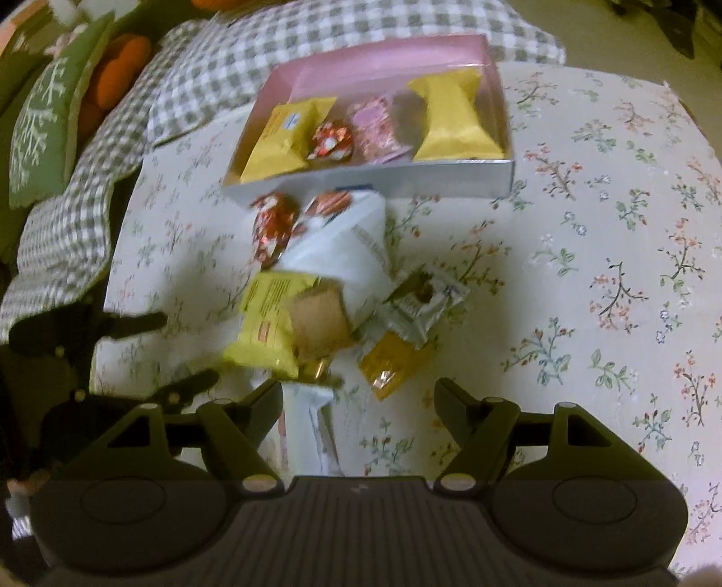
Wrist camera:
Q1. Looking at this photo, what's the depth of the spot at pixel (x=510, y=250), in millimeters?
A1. Somewhere near 233 millimeters.

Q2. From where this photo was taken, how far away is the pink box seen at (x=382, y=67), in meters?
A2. It's about 0.32 meters away.

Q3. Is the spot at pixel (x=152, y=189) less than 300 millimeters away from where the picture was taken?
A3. No.

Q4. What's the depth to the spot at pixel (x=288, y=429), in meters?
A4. It's roughly 0.23 meters from the lens.

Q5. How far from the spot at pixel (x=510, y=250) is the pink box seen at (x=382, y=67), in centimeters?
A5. 27 centimeters or so.

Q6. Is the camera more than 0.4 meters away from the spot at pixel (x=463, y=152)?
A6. No.

